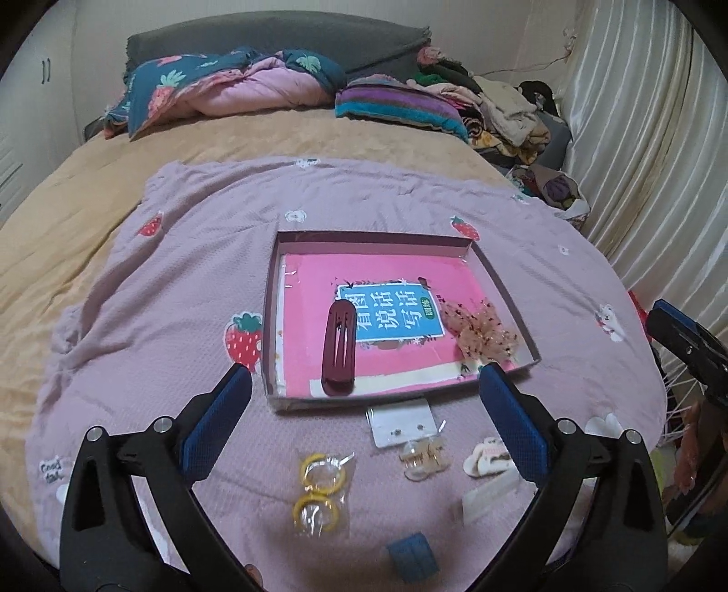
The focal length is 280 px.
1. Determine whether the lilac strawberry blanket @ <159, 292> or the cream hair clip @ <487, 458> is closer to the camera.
The cream hair clip.
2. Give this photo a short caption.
Small accessories laid out on a bed
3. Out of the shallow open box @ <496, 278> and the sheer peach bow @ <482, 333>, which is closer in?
The sheer peach bow.
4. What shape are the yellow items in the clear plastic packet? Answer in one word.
Round
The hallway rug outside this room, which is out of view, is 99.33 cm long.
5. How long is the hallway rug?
The hallway rug is 99.33 cm long.
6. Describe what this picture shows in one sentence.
A black gripper with blue pads reaches over a bed with a lilac strawberry blanket, where a shallow pink-lined box and several small accessories are laid out.
